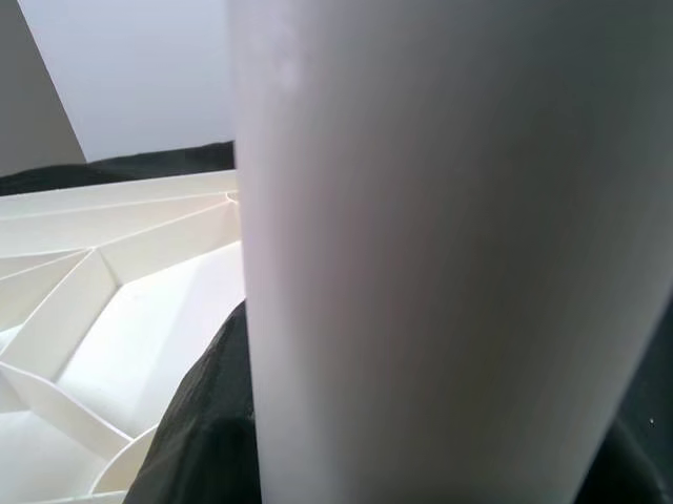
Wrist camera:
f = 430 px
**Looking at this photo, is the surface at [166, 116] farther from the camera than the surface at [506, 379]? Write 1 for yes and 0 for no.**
1

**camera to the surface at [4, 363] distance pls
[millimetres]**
about 188 millimetres

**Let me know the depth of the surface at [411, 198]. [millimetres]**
about 46 millimetres

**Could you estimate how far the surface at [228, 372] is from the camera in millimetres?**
about 65 millimetres

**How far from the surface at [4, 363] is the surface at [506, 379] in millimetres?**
about 219 millimetres

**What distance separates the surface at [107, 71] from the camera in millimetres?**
about 467 millimetres

